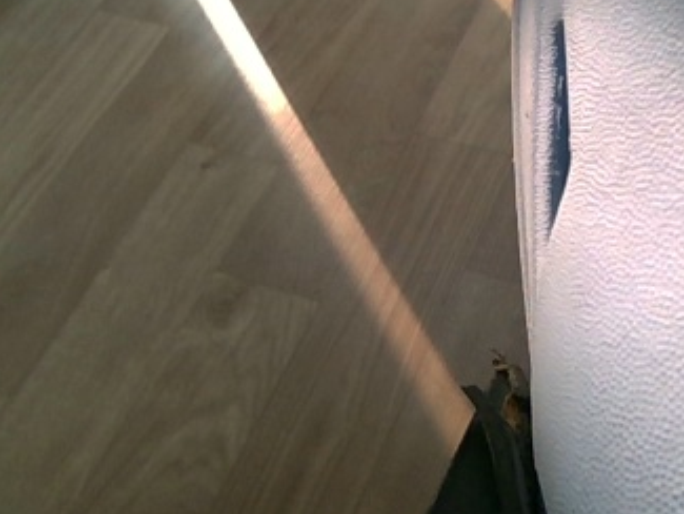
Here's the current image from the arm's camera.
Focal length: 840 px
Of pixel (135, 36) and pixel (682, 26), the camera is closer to pixel (682, 26).
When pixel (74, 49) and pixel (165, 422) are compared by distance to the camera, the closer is pixel (165, 422).
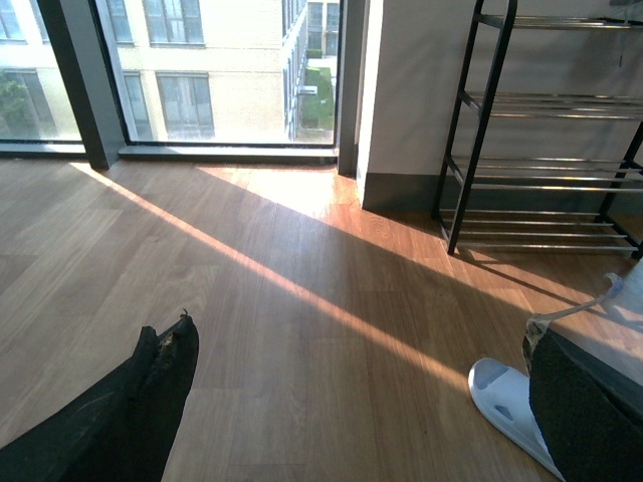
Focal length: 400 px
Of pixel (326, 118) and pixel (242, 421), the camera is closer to pixel (242, 421).
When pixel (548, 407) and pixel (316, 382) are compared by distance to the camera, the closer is pixel (548, 407).
